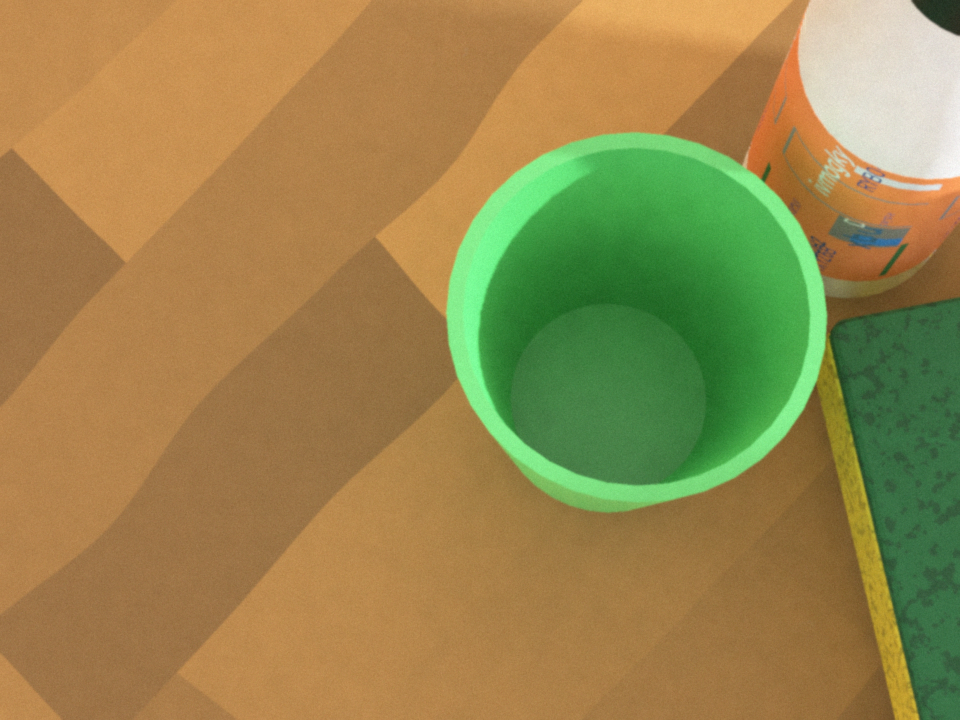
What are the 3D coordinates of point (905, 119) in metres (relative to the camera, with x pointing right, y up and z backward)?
(0.073, 0.041, -0.378)

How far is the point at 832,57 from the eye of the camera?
38.3 centimetres

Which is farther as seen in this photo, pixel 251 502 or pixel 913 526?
pixel 251 502

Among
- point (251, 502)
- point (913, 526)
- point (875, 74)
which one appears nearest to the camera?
point (875, 74)

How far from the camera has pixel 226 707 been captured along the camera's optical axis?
1.526ft

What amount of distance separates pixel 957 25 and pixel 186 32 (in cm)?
20.6

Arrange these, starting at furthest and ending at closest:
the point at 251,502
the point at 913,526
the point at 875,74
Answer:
the point at 251,502 > the point at 913,526 > the point at 875,74

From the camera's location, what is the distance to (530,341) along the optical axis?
479 mm

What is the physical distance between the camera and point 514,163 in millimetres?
491

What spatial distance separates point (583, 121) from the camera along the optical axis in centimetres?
49.4

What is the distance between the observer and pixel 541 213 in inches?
16.59

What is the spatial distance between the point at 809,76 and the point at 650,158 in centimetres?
3.4

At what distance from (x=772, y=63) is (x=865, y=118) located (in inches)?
4.58

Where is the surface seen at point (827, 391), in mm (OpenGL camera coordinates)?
(74, -7, -469)

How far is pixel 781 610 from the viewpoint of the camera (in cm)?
47.1

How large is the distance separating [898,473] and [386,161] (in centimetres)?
13.3

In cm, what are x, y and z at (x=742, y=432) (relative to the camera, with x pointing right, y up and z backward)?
(5.1, -1.4, -42.3)

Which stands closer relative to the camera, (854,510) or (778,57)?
(854,510)

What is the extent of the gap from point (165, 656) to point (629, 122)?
0.156m

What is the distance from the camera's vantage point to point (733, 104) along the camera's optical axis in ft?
1.624

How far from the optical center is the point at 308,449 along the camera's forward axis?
0.477 metres

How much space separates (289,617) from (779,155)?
142 mm
